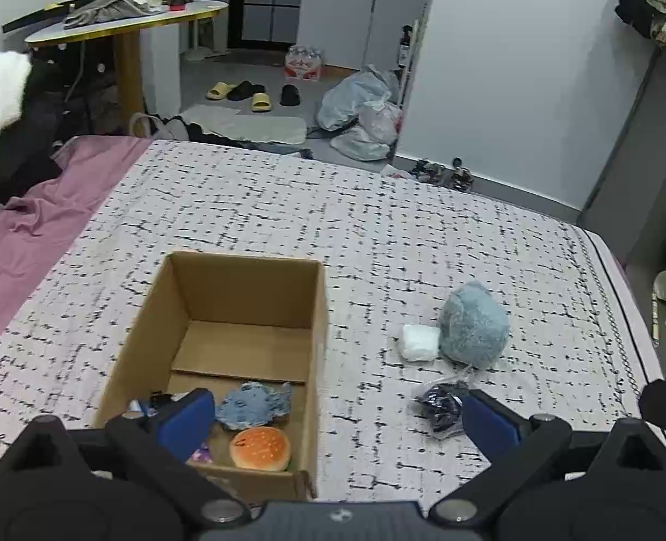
Tell me by how much the spot at pixel (421, 213) is farther from the camera than the spot at pixel (361, 276). -> Around 12.7 centimetres.
Need the farther of the spot at pixel (518, 306) and the spot at pixel (508, 361) from the camera. -> The spot at pixel (518, 306).
Can you see whether the spot at pixel (46, 352) or the spot at pixel (271, 463) is farther from the camera? -> The spot at pixel (46, 352).
How far off is the spot at pixel (361, 276) from the spot at pixel (508, 361)? -> Around 21.0 centimetres.
The spot at pixel (46, 352) and the spot at pixel (518, 306): distance? -> Around 59.4 centimetres.
